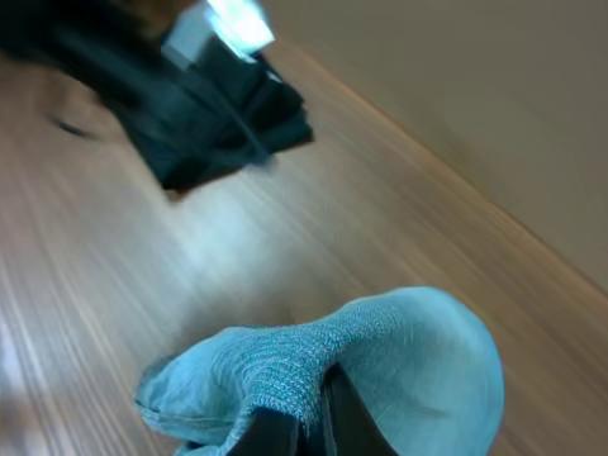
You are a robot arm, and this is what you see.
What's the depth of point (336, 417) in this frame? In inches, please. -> Roughly 2.5 inches.
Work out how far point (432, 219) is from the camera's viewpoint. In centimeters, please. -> Roughly 57.1 centimeters from the viewpoint.
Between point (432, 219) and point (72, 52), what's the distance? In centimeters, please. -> My estimate is 45.7 centimeters.
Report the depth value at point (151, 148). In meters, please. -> It's roughly 0.603 meters from the lens.
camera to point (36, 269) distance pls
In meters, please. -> Roughly 0.556 meters from the viewpoint.
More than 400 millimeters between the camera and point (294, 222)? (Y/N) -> Y
